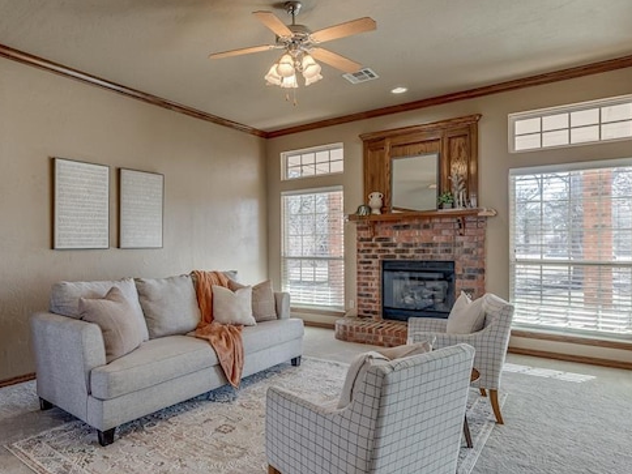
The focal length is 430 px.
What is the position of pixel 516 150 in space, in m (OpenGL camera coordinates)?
(2.16, 0.93, -4.90)

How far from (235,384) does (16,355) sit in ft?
6.61

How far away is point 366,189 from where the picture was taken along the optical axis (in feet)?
19.1

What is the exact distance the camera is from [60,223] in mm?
3859

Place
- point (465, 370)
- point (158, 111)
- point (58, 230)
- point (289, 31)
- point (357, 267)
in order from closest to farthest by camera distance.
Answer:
point (465, 370) < point (289, 31) < point (58, 230) < point (158, 111) < point (357, 267)

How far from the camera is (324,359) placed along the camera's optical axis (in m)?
4.44

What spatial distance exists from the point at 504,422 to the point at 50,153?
170 inches

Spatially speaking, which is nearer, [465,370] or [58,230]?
[465,370]

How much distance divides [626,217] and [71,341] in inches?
193

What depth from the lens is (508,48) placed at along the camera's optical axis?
4.04m

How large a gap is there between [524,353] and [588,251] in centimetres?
122

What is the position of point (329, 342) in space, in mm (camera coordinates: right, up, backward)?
(152, -1278, -5188)

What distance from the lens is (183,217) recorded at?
5218 millimetres

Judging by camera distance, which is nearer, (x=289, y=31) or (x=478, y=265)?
(x=289, y=31)

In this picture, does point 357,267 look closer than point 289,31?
No

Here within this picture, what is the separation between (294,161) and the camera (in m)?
6.52

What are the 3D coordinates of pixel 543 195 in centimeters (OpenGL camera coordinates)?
(237, 43, -474)

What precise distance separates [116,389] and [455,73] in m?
4.23

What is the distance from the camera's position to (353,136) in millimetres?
5950

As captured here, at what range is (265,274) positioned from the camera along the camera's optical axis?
6554 mm

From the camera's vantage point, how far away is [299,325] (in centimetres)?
417

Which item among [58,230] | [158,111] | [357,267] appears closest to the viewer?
[58,230]

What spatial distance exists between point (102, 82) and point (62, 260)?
1.86m
